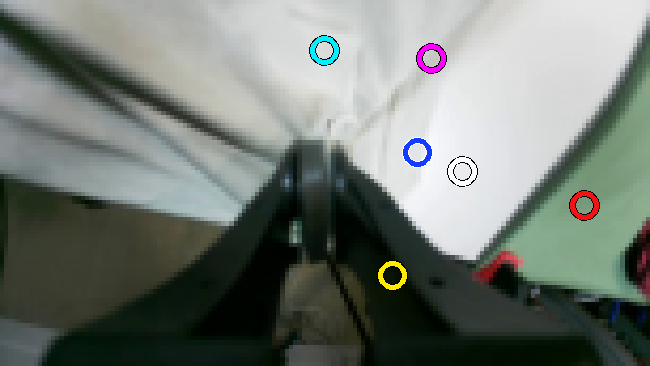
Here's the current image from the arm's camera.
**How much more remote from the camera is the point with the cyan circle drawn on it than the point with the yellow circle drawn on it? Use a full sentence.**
Depth-wise, the point with the cyan circle drawn on it exceeds the point with the yellow circle drawn on it by 76 mm.

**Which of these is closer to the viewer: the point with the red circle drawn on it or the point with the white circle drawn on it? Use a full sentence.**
When the point with the red circle drawn on it and the point with the white circle drawn on it are compared by distance to the camera, the closer is the point with the white circle drawn on it.

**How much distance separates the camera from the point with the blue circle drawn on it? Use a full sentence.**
The distance between the lens and the point with the blue circle drawn on it is 175 mm.

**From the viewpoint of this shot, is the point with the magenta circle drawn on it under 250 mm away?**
Yes

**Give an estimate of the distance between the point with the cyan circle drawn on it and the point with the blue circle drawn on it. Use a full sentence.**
The point with the blue circle drawn on it lies at a distance from the point with the cyan circle drawn on it of about 80 mm.

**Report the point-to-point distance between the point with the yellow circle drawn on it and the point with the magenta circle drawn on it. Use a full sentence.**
The point with the magenta circle drawn on it lies at a distance from the point with the yellow circle drawn on it of about 129 mm.

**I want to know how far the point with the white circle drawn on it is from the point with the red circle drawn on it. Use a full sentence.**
Between the point with the white circle drawn on it and the point with the red circle drawn on it, the distance is 131 mm.

